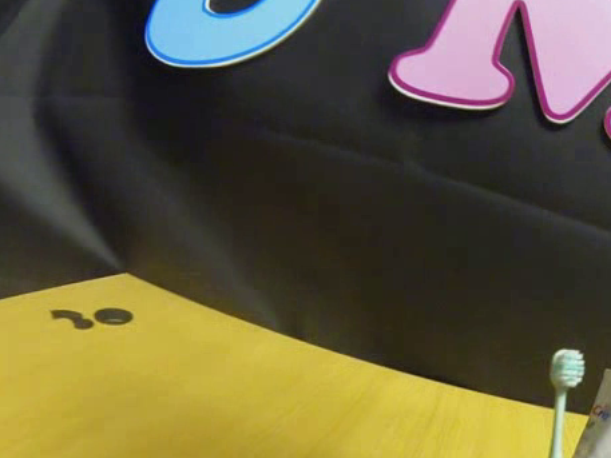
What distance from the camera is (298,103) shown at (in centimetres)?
44.6

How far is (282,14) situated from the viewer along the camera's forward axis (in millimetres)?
435

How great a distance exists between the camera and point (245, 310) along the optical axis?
0.581m

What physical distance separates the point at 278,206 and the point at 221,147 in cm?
11.3

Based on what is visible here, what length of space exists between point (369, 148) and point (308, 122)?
0.254 ft

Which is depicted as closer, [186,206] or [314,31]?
[314,31]

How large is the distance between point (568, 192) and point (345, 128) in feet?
0.762

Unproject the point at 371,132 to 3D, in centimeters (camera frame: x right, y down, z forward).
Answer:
(5.9, -10.8, 41.7)

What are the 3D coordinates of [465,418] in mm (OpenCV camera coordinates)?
(154, 226, 382)

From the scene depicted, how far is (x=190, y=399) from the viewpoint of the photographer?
37.2 centimetres

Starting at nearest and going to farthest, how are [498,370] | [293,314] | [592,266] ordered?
[592,266]
[498,370]
[293,314]

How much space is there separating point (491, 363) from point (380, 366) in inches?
5.46

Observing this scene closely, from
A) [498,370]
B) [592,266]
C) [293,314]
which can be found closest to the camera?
[592,266]

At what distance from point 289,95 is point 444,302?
305mm

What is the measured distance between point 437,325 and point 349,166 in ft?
0.711

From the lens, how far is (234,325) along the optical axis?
0.569m

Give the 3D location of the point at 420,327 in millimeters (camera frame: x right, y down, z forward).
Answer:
(125, 125, 453)

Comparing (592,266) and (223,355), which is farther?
(223,355)

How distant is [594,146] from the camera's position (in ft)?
1.046

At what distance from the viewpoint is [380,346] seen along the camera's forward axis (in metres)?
0.487

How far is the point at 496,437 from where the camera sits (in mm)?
347

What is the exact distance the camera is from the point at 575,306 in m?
0.353
